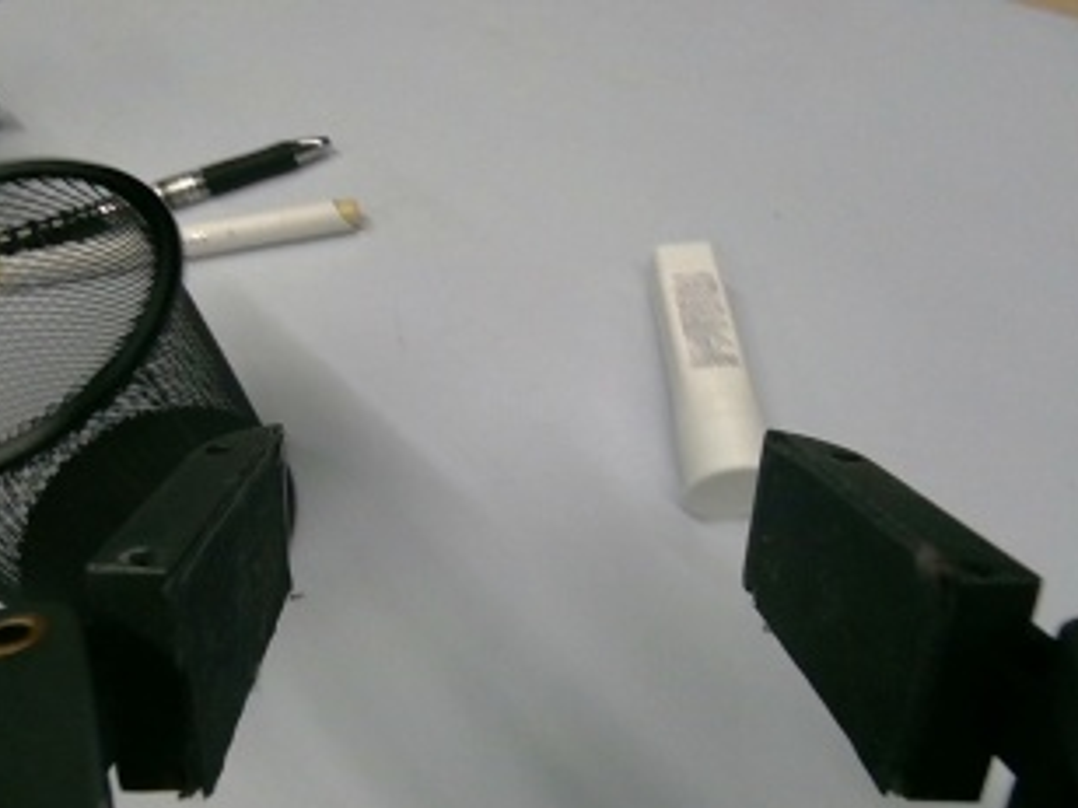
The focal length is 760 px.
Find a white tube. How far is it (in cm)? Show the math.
Position in the image: (715, 407)
Endpoints: (671, 385), (747, 375)
Apparent size = √((747 − 671)² + (385 − 375)²) = 77 px
True size ≈ 2.0 cm
Depth = focal length × true size ÷ apparent size = 760 × 2.0 ÷ 77 = 19.7 cm
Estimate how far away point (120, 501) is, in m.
0.14
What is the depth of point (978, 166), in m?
0.28
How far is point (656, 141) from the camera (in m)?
0.30
